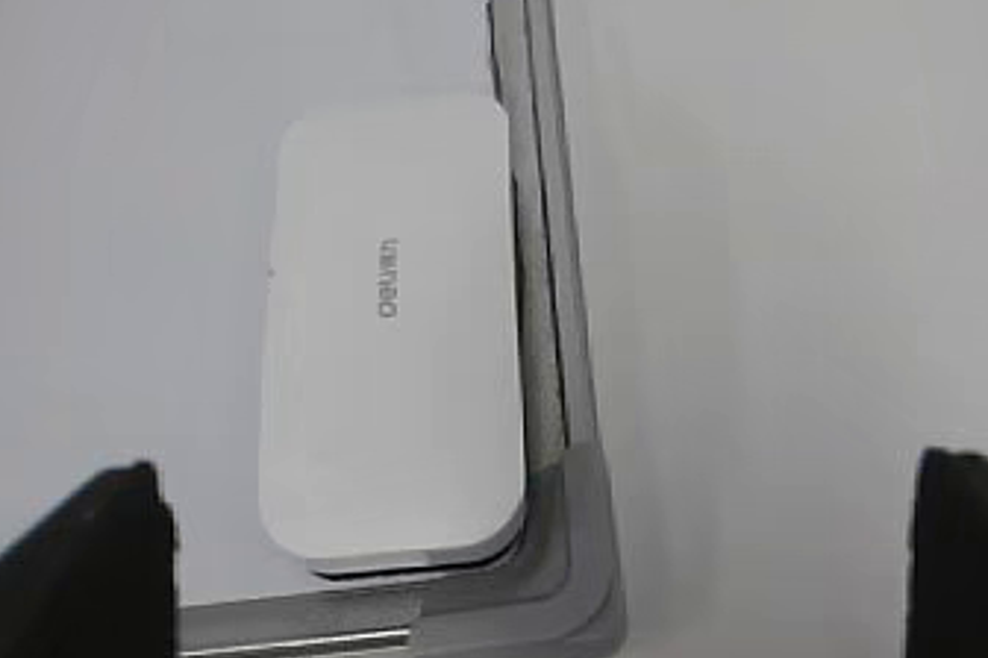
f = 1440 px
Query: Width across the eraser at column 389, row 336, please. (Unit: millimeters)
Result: 61
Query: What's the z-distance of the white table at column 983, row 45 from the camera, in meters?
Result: 0.417
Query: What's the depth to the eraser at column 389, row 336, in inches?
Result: 13.5
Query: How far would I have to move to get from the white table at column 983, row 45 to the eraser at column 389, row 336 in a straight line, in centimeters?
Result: 19.6
